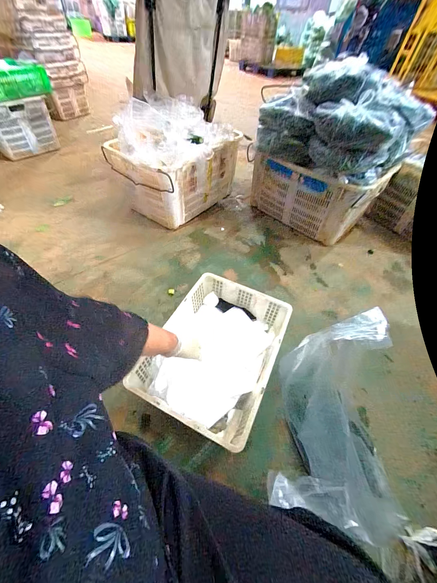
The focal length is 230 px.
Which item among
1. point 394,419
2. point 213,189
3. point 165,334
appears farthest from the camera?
point 213,189

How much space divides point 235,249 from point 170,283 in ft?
1.354

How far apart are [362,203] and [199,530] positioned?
131.2 centimetres

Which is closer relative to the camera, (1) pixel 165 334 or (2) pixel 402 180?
(1) pixel 165 334

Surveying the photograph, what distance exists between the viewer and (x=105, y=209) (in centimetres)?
139.8

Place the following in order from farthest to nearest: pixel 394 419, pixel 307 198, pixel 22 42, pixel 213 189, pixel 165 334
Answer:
pixel 22 42
pixel 213 189
pixel 307 198
pixel 394 419
pixel 165 334

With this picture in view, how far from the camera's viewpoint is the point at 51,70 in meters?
1.869

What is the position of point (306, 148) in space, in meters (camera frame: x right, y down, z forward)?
(0.397, -0.653, 1.050)

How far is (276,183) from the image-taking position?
129.3 centimetres

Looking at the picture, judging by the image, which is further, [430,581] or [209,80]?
[209,80]

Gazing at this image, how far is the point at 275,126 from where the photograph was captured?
1068 mm

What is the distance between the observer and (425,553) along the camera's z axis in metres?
0.553

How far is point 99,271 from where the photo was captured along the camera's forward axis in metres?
1.083

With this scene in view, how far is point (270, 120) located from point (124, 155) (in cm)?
71.5

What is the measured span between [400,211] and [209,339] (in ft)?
4.515

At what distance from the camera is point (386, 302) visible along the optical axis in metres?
1.067

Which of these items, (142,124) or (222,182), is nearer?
(142,124)

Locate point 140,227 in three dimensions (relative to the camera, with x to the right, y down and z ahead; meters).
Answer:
(-0.441, -0.364, 1.318)

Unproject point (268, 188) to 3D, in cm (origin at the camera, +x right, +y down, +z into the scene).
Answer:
(29.3, -60.4, 135.8)

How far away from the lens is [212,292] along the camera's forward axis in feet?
3.067

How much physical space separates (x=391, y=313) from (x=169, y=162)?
119.3 centimetres

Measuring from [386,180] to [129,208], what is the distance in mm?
1349

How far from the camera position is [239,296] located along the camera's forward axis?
2.913 ft
